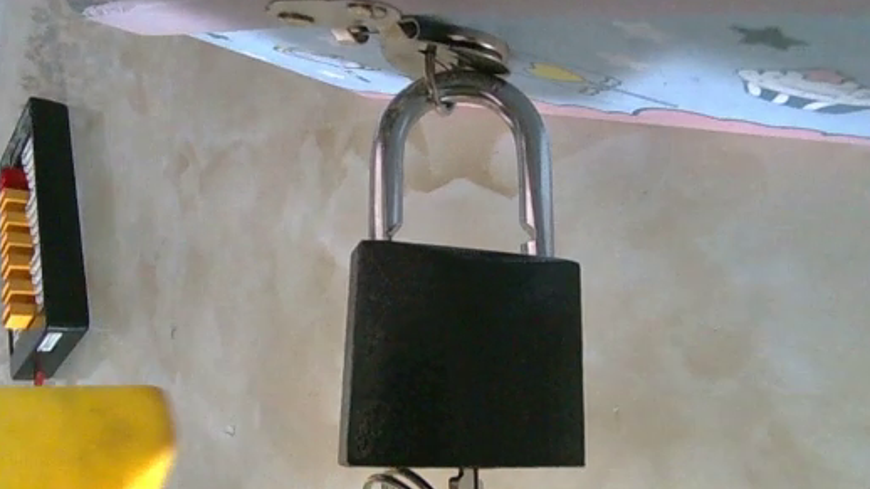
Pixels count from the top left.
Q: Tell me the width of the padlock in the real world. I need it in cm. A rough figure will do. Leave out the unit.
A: 3
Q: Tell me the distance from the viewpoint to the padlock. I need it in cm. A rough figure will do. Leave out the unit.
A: 8
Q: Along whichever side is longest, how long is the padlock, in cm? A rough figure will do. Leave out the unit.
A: 6
